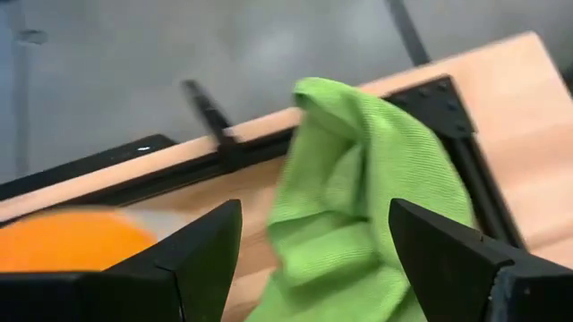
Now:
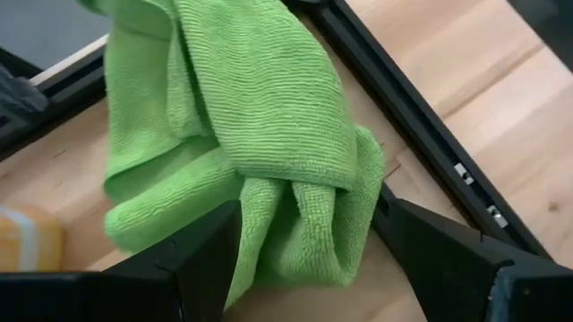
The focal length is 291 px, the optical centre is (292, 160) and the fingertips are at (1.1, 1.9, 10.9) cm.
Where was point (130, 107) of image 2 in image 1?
[299, 175]
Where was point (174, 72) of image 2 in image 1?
[348, 169]
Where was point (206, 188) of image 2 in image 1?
[353, 260]
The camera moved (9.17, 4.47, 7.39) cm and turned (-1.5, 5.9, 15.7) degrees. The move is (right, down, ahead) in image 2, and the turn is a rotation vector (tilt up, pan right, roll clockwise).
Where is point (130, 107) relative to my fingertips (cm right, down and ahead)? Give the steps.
In image 1: (299, 175)
Lens distortion: small
Corrected for the turn = (299, 175) rotated by (1.5, -5.9, -15.7) degrees = (272, 169)
Shift in x = 272 - 130 = 142 px
Pixels from centre = 272 - 292 = -20 px
Depth = (focal length * move right - pixels from centre * move ahead) / shift = (291 * 9.17 - (-20) * 7.39) / 142 = (2668.47 - (-147.8)) / 142 = 2816.27 / 142 = 19.8 cm
Right of the camera = (x - centre x) * depth / focal length = (130 - 292) * 19.8 / 291 = -11.0 cm
Down from the camera = (y - centre y) * depth / focal length = (107 - 160) * 19.8 / 291 = -3.6 cm
Offset = (right, down, depth) - fingertips = (-11.0, -3.6, 19.8) - (1.1, 1.9, 10.9) = (-12.1, -5.5, 8.9) cm
Would closing now pinch that exact spot? no
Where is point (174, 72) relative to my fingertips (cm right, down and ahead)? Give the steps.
In image 1: (348, 169)
Lens distortion: small
Corrected for the turn = (348, 169) rotated by (1.5, -5.9, -15.7) degrees = (317, 150)
Shift in x = 317 - 174 = 143 px
Pixels from centre = 317 - 292 = 25 px
Depth = (focal length * move right - pixels from centre * move ahead) / shift = (291 * 9.17 - 25 * 7.39) / 143 = (2668.47 - 184.75) / 143 = 2483.72 / 143 = 17.4 cm
Right of the camera = (x - centre x) * depth / focal length = (174 - 292) * 17.4 / 291 = -7.1 cm
Down from the camera = (y - centre y) * depth / focal length = (72 - 160) * 17.4 / 291 = -5.3 cm
Offset = (right, down, depth) - fingertips = (-7.1, -5.3, 17.4) - (1.1, 1.9, 10.9) = (-8.2, -7.2, 6.5) cm
Would closing now pinch that exact spot? no
